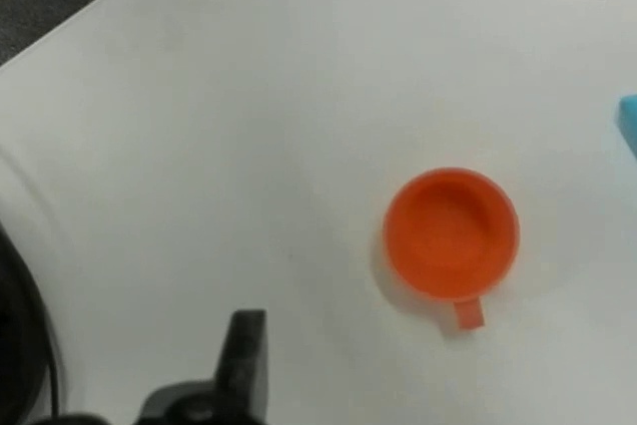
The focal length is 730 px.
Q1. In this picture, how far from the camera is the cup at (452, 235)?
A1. 34.4 centimeters

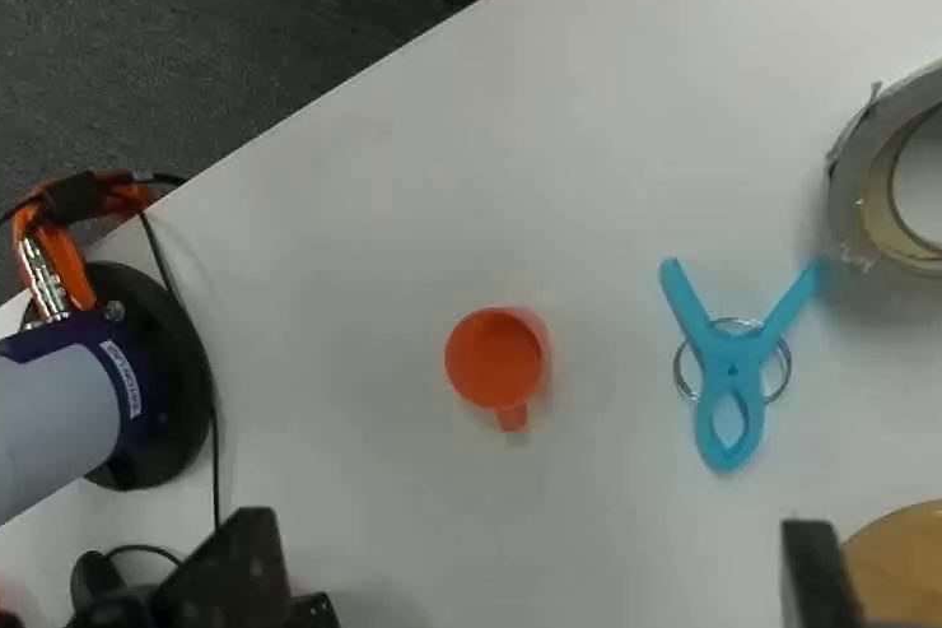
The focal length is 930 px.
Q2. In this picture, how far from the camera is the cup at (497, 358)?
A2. 52.4 centimeters

